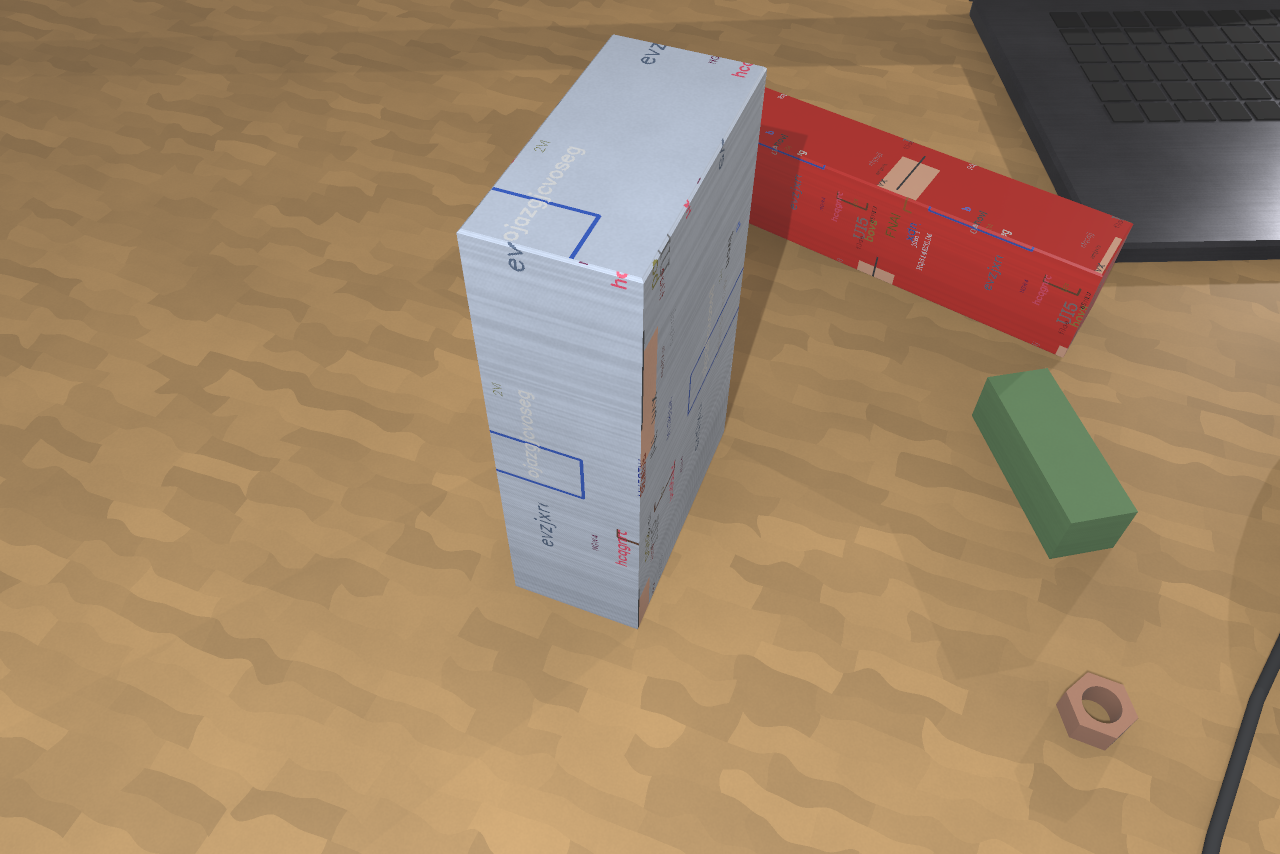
Input: For the block near (1052, 464) and the box near (932, 223), whose distance to the camera is larger?
Output: The box.
Input: Estimate the distance that separates the box near (932, 223) and the nut near (1104, 697).
Output: 7.9 inches.
Input: The spot at pixel (822, 238) to the spot at pixel (790, 277), how far?
Output: 0.9 inches.
Input: Distance from camera to the spot at pixel (790, 277) minus distance to the nut near (1104, 697): what is it?
Output: 5.3 inches.
